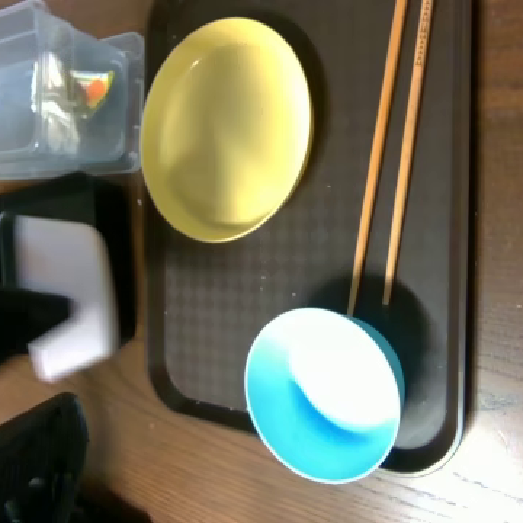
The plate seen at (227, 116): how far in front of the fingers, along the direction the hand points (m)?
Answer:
Close to 0.347m.
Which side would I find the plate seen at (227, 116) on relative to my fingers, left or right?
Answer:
The answer is left.
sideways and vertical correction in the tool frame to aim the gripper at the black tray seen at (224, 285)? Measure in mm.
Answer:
Shift 70mm to the left and 122mm down.
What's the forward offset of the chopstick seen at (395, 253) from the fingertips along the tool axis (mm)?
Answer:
233mm along the approach axis.
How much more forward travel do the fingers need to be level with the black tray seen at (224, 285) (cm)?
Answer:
It's 29.6cm.
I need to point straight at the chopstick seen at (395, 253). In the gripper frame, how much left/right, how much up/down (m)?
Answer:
Move the gripper 0.064m to the right and 0.063m down.
